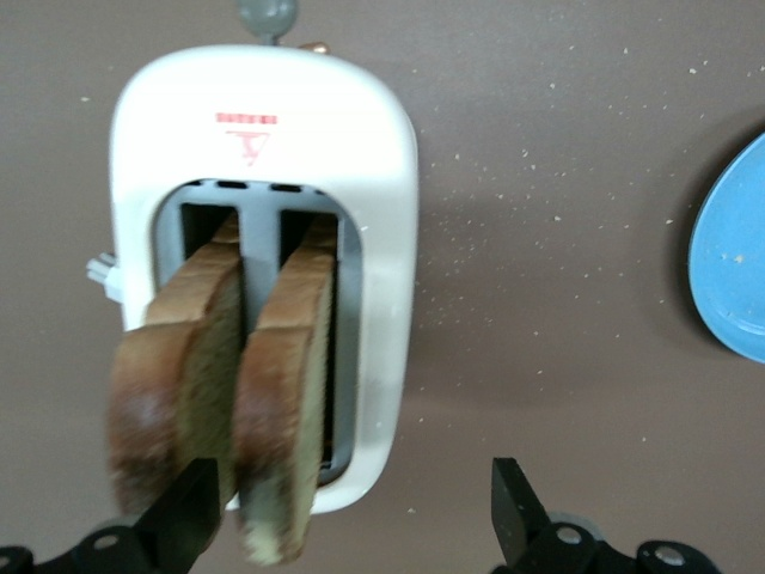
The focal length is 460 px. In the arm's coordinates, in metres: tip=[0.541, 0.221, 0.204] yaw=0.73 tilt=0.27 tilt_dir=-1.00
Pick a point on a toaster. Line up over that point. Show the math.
Toaster: at (383, 239)
Going straight down, the gripper lands at: (368, 391)
Offset right in the picture ≈ 0.009 m
Offset up in the picture ≈ 0.070 m
Picture right, in the arm's axes = (cos(yaw), sin(yaw)) = (cos(0.73), sin(0.73)) = (0.745, 0.667)
Picture up, in the arm's axes = (-sin(yaw), cos(yaw)) = (-0.667, 0.745)
Move = offset right · picture right + offset up · picture up = 0.009 · (0.745, 0.667) + 0.070 · (-0.667, 0.745) = (-0.040, 0.058) m
New position = tip + move = (0.541, 0.221) + (-0.040, 0.058) = (0.501, 0.279) m
Distance to move = √((-0.040)² + 0.058²) = 0.070 m
Already lined up (within 0.02 m)? 0.070 ≥ 0.02, so no
